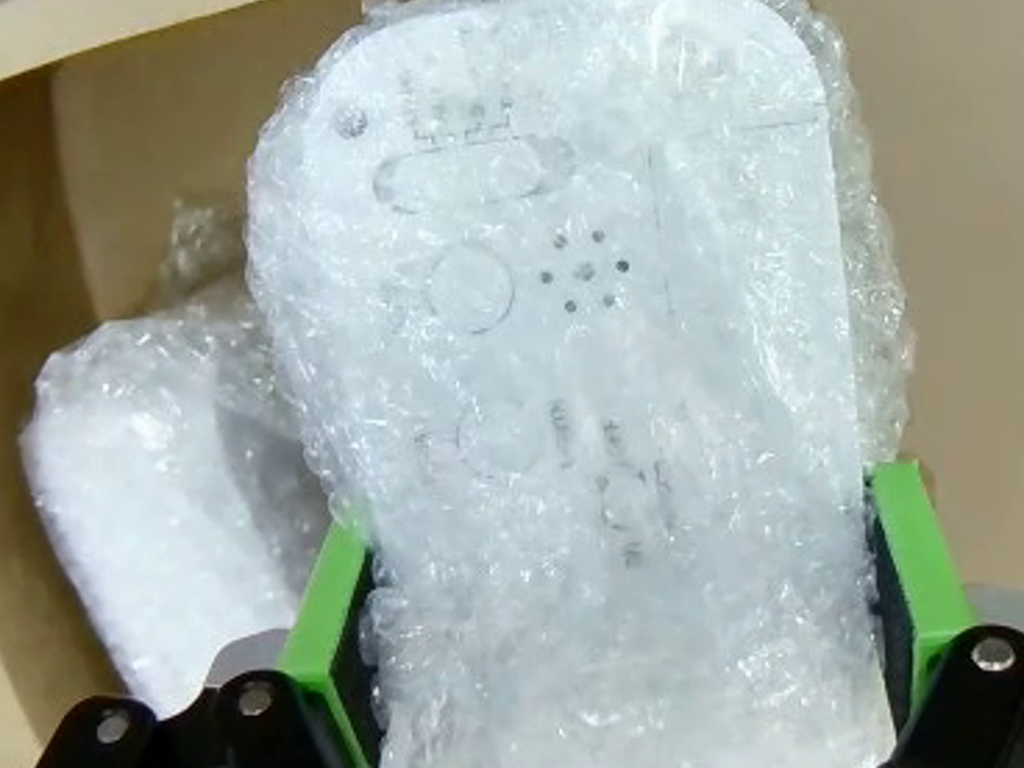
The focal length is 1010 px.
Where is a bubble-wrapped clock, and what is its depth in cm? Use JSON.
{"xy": [585, 396], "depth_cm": 12.2}
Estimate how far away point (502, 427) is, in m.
0.12
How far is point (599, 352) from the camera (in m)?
0.12
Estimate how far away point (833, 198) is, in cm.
12.2
